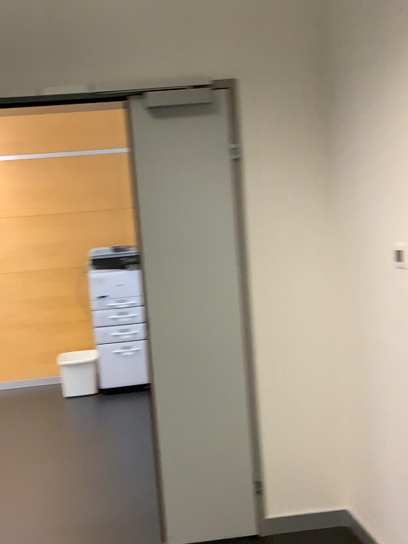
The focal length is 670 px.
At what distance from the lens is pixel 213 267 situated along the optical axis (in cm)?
295

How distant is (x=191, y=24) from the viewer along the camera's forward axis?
113 inches

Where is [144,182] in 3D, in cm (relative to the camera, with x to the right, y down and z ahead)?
(-25, -38, 287)

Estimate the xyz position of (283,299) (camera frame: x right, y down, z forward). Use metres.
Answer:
(0.35, 0.12, 3.03)

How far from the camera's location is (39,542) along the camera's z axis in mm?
3110

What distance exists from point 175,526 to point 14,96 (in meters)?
1.99

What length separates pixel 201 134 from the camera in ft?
9.48

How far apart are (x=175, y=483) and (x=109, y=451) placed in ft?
4.94

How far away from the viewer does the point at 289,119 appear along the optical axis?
2.97 metres

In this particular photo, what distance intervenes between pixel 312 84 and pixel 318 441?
159 cm

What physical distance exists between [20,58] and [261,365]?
166cm

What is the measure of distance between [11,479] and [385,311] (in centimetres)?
256

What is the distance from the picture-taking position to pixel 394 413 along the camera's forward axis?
7.86 feet

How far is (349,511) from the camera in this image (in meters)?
2.94

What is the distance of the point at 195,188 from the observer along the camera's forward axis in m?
2.90

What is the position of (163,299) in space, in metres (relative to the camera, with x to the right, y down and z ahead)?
(-0.18, 0.12, 2.92)

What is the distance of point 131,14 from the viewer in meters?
2.81

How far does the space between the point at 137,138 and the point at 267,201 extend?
2.06 ft
